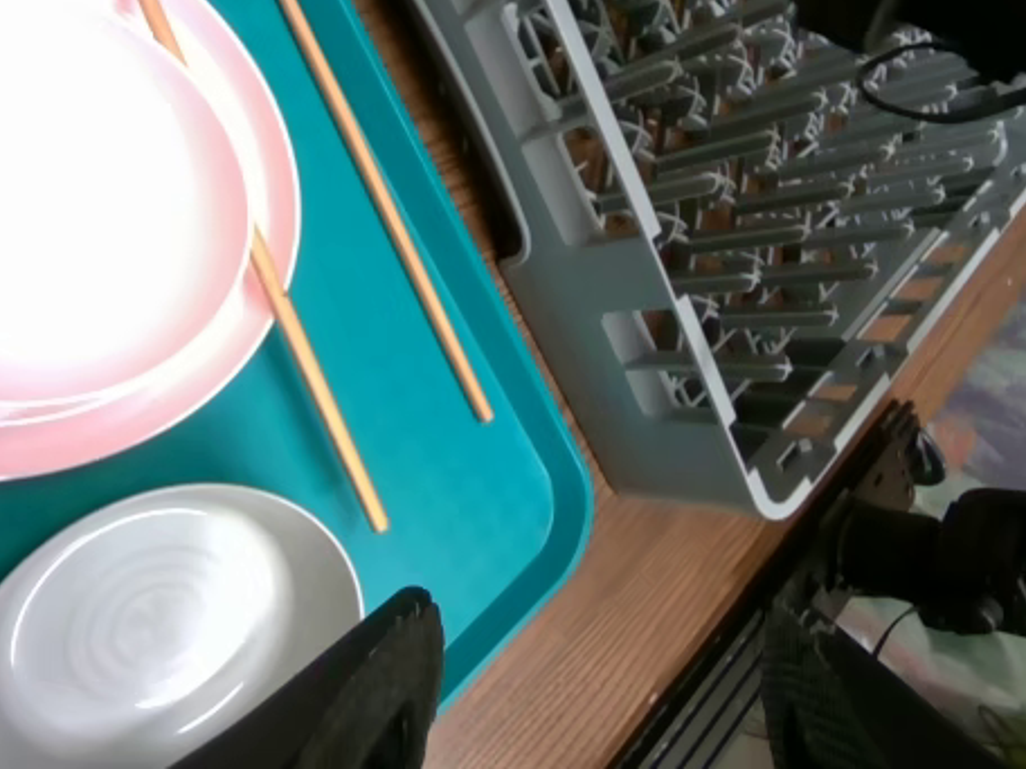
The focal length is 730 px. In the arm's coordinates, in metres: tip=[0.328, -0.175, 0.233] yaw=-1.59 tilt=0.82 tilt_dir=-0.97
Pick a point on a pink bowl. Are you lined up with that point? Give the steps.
Pink bowl: at (66, 205)
Where the gripper would land, going straight down: (188, 441)
Gap right in the image ~ -0.039 m
Gap up in the image ~ 0.083 m
Image right, in the arm's axes = (cos(yaw), sin(yaw)) = (cos(-1.59), sin(-1.59)) = (-0.019, -1.000)
Image up, in the arm's axes = (-sin(yaw), cos(yaw)) = (1.000, -0.019)
Move = gap right * image right + gap up * image up = -0.039 * (-0.019, -1.000) + 0.083 * (1.000, -0.019) = (0.084, 0.037) m
New position = tip + move = (0.328, -0.175) + (0.084, 0.037) = (0.412, -0.138) m
Distance to move = sqrt(0.084**2 + 0.037**2) = 0.092 m
Lined up (within 0.02 m)? 0.092 >= 0.02, so no
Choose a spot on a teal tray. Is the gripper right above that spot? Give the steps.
Teal tray: at (484, 486)
Where the gripper would land, going straight down: (188, 441)
Gap right in the image ~ 0.132 m
Gap up in the image ~ -0.030 m
Image right, in the arm's axes = (cos(yaw), sin(yaw)) = (cos(-1.59), sin(-1.59)) = (-0.019, -1.000)
Image up, in the arm's axes = (-sin(yaw), cos(yaw)) = (1.000, -0.019)
Move = gap right * image right + gap up * image up = 0.132 * (-0.019, -1.000) + (-0.030) * (1.000, -0.019) = (-0.033, -0.131) m
New position = tip + move = (0.328, -0.175) + (-0.033, -0.131) = (0.295, -0.306) m
Distance to move = sqrt((-0.033)**2 + (-0.131)**2) = 0.135 m
Lined up (within 0.02 m)? 0.135 >= 0.02, so no
